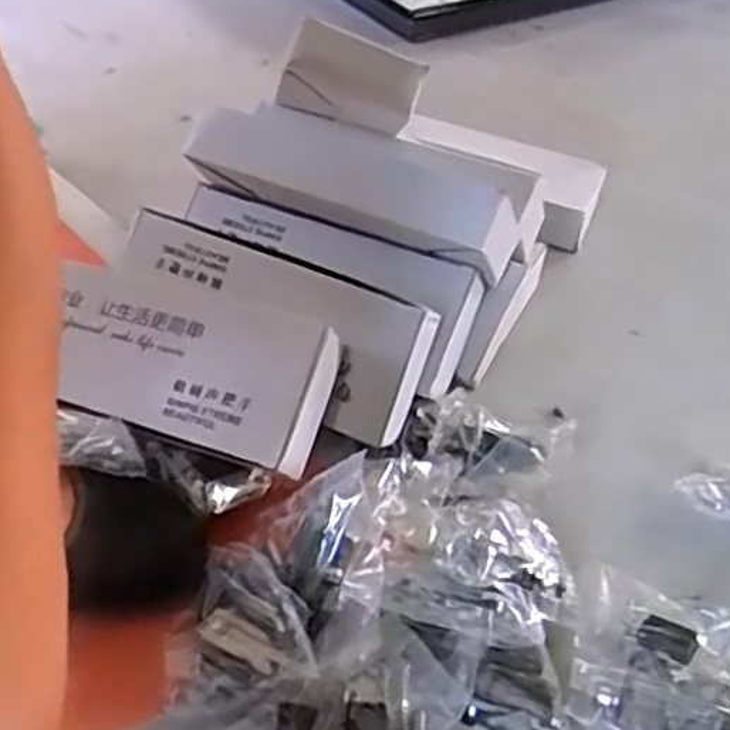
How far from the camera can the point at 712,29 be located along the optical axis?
3.903 ft

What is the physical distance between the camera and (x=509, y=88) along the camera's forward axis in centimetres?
110.3

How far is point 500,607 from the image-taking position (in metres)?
0.472

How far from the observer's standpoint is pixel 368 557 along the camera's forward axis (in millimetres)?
469

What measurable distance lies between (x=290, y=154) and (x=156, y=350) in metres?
0.161

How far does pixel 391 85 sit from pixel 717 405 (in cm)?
32.4

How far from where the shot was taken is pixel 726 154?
1062mm

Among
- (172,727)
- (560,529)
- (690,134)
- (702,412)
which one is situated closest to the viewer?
(172,727)

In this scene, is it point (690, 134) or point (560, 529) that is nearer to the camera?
point (560, 529)

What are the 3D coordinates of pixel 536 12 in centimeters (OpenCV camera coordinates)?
(23.1, -47.7, 118.1)

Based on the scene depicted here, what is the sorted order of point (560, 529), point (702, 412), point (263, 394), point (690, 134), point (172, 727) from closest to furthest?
point (172, 727) < point (263, 394) < point (560, 529) < point (702, 412) < point (690, 134)

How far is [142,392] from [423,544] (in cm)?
18.8

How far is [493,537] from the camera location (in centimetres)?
50.3

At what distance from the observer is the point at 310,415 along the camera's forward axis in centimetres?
50.6

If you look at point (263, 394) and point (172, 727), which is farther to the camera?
point (263, 394)

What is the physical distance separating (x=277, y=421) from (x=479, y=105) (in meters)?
0.730

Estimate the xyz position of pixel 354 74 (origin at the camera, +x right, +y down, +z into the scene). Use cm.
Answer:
(-0.7, -19.4, 57.9)

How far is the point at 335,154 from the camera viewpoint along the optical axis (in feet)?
1.952

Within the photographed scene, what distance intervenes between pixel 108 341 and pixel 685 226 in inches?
20.82

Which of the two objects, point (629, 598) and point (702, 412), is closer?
point (629, 598)

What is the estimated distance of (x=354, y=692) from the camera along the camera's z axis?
1.448ft

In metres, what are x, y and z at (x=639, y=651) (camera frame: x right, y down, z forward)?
(0.146, 0.152, 0.493)

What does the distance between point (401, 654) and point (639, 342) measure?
0.355 metres
